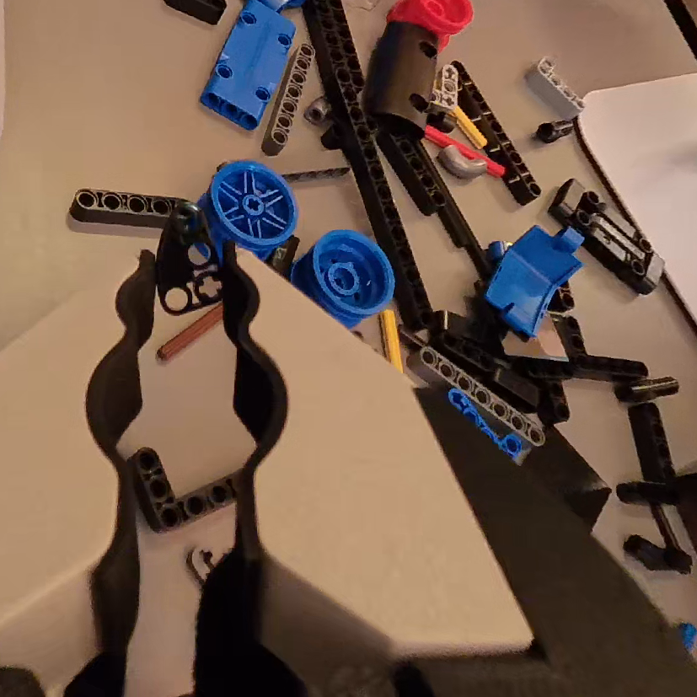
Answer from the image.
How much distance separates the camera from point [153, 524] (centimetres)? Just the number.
17.7

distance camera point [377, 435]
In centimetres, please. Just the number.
9.0

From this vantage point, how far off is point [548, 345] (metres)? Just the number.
0.279

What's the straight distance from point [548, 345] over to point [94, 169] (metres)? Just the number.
0.178

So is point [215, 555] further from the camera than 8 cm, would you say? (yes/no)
yes

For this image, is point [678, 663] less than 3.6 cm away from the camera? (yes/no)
no

